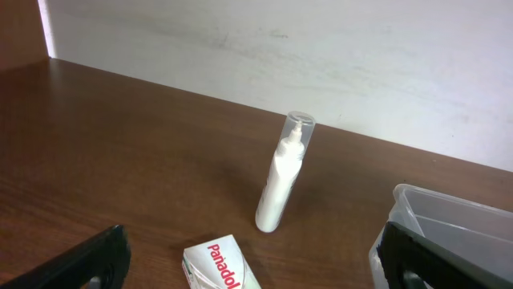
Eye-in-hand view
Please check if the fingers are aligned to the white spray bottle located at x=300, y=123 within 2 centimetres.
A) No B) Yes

A

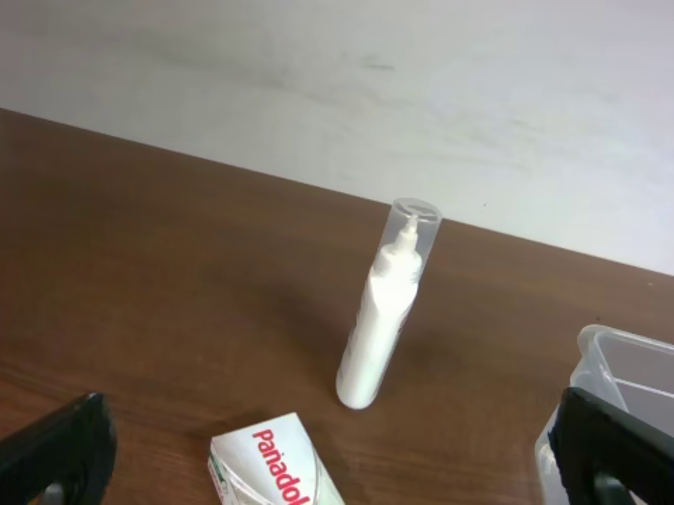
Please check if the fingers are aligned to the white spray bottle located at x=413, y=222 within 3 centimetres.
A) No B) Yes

A

